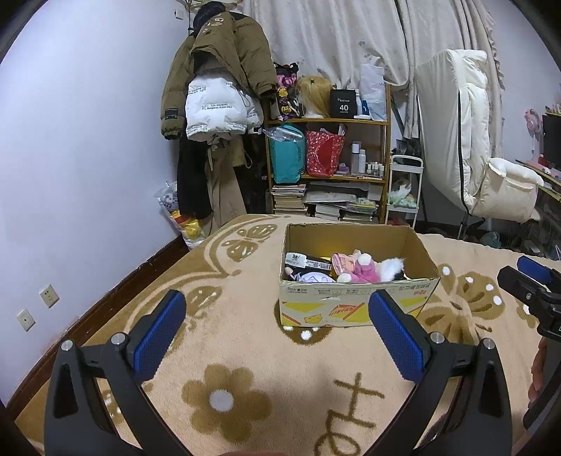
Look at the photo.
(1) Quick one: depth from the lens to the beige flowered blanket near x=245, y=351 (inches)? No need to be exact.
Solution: About 11 inches.
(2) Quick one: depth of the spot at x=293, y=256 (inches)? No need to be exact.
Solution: About 13 inches.
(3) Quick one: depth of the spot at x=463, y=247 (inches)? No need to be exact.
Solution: About 18 inches.
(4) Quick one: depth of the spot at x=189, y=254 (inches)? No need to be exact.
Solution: About 21 inches.
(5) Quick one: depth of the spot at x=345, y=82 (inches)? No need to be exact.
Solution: About 38 inches.
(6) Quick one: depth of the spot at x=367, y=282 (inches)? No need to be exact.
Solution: About 11 inches.
